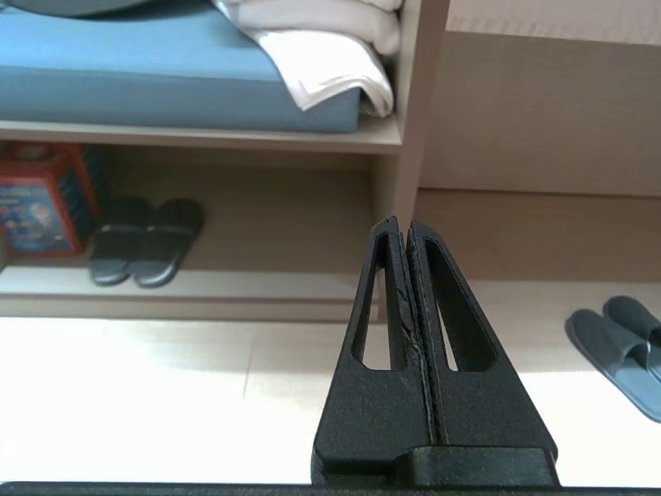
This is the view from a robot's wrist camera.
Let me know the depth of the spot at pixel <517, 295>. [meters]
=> ~1.031 m
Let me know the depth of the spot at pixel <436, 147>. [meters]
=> ~1.266 m
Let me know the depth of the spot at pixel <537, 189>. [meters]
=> ~1.346 m
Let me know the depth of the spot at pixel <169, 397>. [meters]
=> ~0.835 m
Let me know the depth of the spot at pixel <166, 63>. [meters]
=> ~0.672 m
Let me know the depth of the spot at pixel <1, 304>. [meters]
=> ~0.942 m
